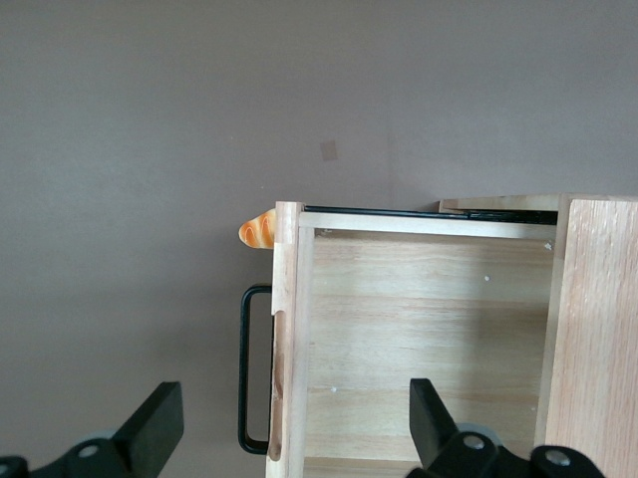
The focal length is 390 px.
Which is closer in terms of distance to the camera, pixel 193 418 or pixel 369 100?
pixel 369 100

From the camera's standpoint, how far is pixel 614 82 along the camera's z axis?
1.968 feet

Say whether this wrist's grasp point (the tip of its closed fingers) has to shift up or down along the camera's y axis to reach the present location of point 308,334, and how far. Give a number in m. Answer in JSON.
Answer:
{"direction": "down", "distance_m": 0.031}

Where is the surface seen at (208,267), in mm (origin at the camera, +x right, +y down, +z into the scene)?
(-182, 36, 622)

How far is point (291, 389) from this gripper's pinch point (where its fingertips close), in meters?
0.18

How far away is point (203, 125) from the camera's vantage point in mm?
601

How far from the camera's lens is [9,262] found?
619 millimetres

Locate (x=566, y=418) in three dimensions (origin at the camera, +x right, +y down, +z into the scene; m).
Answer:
(0.193, 0.138, 0.304)

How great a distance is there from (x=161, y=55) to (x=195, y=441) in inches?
24.78

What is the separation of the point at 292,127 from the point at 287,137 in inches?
0.68

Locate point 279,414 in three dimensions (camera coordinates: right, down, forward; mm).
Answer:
(-35, 139, 316)

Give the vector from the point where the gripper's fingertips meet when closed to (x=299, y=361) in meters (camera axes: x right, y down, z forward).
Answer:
(-0.008, 0.050, 0.175)

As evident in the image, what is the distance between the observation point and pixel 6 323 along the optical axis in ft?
2.06

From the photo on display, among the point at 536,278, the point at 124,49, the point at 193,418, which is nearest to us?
the point at 536,278

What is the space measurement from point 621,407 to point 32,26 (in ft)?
2.83

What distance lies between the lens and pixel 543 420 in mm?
307

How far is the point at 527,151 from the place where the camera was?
609 millimetres

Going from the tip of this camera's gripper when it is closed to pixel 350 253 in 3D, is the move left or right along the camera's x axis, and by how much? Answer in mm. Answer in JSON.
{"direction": "right", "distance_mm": 40}

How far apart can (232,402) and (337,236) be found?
1.360 feet

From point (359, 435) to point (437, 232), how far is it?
23.0 centimetres

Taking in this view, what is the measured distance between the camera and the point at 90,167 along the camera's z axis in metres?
0.61

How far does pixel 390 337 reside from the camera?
0.39m

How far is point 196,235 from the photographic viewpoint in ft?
2.02

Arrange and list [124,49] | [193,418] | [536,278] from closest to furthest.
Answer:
[536,278] < [124,49] < [193,418]

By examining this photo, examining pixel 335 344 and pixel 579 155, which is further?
pixel 579 155

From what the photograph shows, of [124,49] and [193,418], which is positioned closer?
[124,49]

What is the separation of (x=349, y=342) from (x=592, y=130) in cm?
53.3
